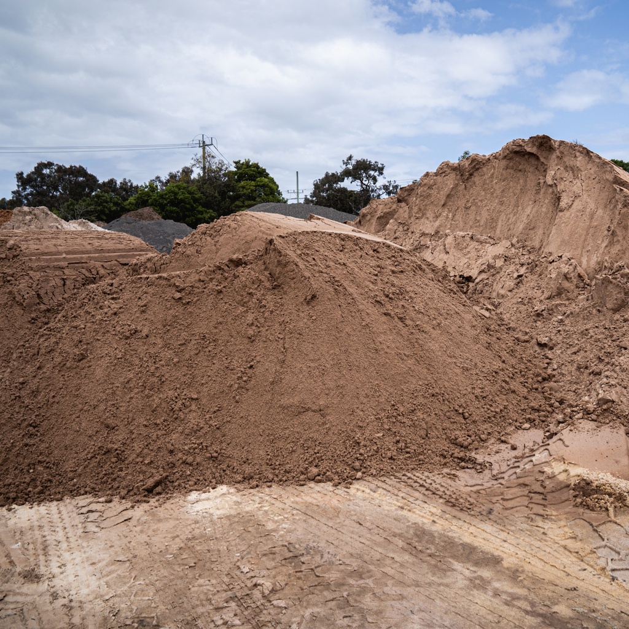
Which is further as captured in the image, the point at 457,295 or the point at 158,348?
the point at 457,295

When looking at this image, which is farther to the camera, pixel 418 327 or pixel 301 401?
pixel 418 327

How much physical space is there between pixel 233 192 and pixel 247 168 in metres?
1.93

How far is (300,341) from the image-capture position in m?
5.46

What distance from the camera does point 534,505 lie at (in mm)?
4230

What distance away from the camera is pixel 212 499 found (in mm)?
4414

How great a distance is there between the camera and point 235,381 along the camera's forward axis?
528cm

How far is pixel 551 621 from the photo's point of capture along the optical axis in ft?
9.68

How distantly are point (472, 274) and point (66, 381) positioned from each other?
6.03m

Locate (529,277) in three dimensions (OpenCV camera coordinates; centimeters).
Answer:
(311, -53, 801)

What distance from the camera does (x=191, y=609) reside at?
3.09m

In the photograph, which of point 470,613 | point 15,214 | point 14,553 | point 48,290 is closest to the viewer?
point 470,613

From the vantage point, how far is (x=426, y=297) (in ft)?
21.5

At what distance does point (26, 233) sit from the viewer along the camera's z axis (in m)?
7.30

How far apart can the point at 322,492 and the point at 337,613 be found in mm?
1441

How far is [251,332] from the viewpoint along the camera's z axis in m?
5.54

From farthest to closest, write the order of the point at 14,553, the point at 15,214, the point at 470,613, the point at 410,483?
the point at 15,214 > the point at 410,483 > the point at 14,553 > the point at 470,613

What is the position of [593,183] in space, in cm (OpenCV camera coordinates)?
(397, -186, 789)

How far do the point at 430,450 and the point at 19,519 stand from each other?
3456 mm

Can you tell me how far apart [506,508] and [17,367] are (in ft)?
16.3

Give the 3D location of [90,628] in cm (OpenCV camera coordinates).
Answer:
(-120, 168, 296)

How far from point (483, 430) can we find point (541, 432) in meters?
0.56

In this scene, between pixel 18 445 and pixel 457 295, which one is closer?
pixel 18 445
